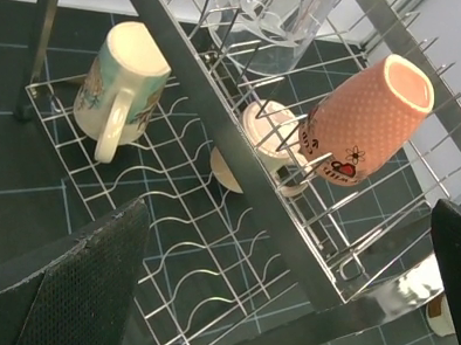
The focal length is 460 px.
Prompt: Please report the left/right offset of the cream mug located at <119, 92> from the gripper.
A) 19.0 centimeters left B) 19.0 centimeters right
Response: A) 19.0 centimeters left

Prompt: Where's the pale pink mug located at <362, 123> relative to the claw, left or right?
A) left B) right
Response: B) right

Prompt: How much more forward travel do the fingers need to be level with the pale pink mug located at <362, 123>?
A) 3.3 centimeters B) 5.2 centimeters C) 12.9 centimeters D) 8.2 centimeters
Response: C) 12.9 centimeters

